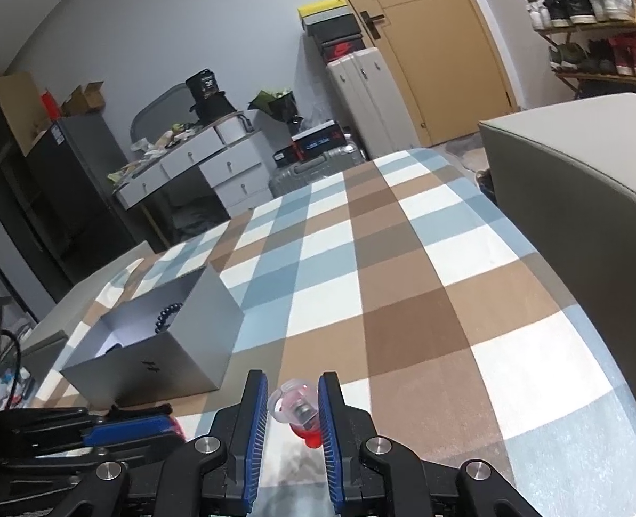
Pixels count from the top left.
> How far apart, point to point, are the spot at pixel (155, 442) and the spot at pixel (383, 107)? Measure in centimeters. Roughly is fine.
~171 centimeters
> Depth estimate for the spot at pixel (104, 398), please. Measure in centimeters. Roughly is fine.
Around 26 centimeters.
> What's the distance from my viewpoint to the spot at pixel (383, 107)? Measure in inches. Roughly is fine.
61 inches.
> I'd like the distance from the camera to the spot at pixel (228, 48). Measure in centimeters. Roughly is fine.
That's 181 centimeters.
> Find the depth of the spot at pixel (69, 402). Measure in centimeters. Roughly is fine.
It's 32 centimeters away.
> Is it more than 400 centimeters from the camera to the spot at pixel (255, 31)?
No
